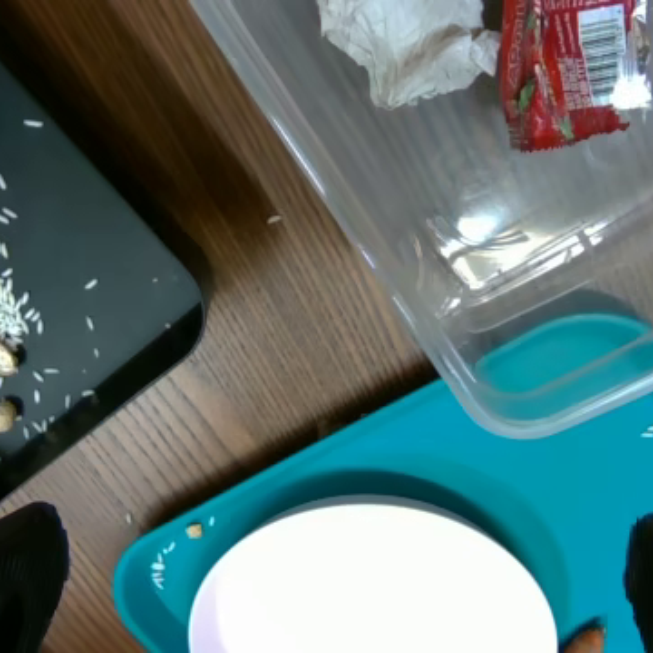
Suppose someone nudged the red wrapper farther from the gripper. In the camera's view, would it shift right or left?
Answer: right
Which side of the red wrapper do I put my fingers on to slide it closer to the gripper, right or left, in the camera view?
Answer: right
